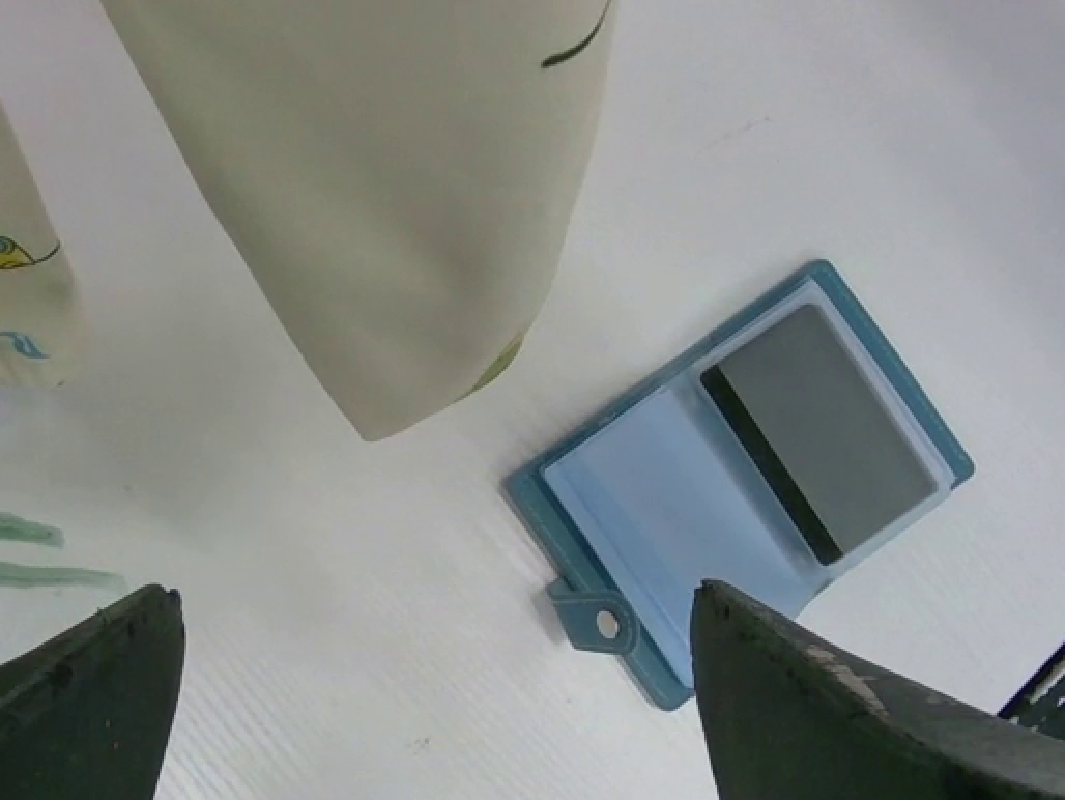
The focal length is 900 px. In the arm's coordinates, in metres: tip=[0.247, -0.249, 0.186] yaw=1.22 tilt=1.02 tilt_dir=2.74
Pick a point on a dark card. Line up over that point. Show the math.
Dark card: at (823, 432)
Spot straight below the gripper: (397, 605)
Gap right in the picture ≈ 0.158 m
Gap up in the picture ≈ 0.063 m
Picture right, in the arm's axes = (cos(yaw), sin(yaw)) = (cos(1.22), sin(1.22)) = (0.344, 0.939)
Picture up, in the arm's axes = (-sin(yaw), cos(yaw)) = (-0.939, 0.344)
Move = gap right * picture right + gap up * picture up = 0.158 * (0.344, 0.939) + 0.063 * (-0.939, 0.344) = (-0.005, 0.170) m
Goal = tip + move = (0.247, -0.249) + (-0.005, 0.170) = (0.242, -0.079) m
Length of the move = sqrt((-0.005)^2 + 0.170^2) = 0.170 m
Lined up before moving (within 0.02 m)? 0.170 >= 0.02, so no
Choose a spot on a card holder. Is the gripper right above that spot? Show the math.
Card holder: at (651, 517)
Spot straight below the gripper: (397, 605)
Gap right in the picture ≈ 0.092 m
Gap up in the picture ≈ 0.031 m
Picture right, in the arm's axes = (cos(yaw), sin(yaw)) = (cos(1.22), sin(1.22)) = (0.344, 0.939)
Picture up, in the arm's axes = (-sin(yaw), cos(yaw)) = (-0.939, 0.344)
Move = gap right * picture right + gap up * picture up = 0.092 * (0.344, 0.939) + 0.031 * (-0.939, 0.344) = (0.003, 0.097) m
Goal = tip + move = (0.247, -0.249) + (0.003, 0.097) = (0.250, -0.152) m
Length of the move = sqrt(0.003^2 + 0.097^2) = 0.097 m
Lined up (within 0.02 m)? 0.097 >= 0.02, so no
